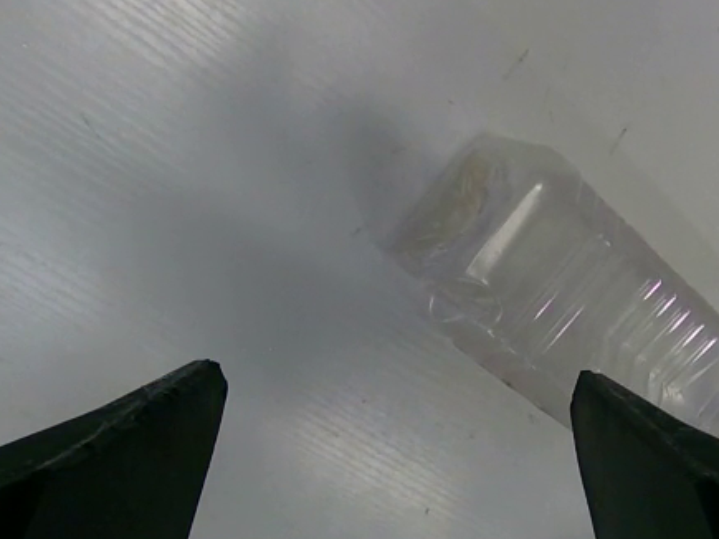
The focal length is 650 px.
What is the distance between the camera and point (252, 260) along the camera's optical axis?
0.29 metres

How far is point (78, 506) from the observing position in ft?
0.30

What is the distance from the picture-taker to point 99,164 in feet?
0.89

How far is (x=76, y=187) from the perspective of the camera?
0.897 feet

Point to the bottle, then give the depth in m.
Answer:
(589, 300), 0.241 m

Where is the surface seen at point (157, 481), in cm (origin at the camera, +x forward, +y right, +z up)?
(11.8, -3.6, -3.8)

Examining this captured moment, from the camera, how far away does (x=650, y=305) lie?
0.27 m

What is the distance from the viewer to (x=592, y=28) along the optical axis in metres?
0.29

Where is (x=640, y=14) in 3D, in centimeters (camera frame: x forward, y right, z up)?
(28.9, 12.8, 11.6)

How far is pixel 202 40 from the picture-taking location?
0.27 metres

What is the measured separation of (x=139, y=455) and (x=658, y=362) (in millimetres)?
244

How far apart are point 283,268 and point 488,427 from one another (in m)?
0.14

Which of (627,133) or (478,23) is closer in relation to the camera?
(478,23)

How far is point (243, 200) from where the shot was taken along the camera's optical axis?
285 mm

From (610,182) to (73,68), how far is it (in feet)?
0.78

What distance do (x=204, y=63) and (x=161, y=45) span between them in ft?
0.06

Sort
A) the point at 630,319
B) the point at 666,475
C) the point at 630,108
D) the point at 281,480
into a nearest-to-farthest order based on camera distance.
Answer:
the point at 666,475
the point at 630,319
the point at 630,108
the point at 281,480

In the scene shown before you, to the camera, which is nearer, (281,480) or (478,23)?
(478,23)
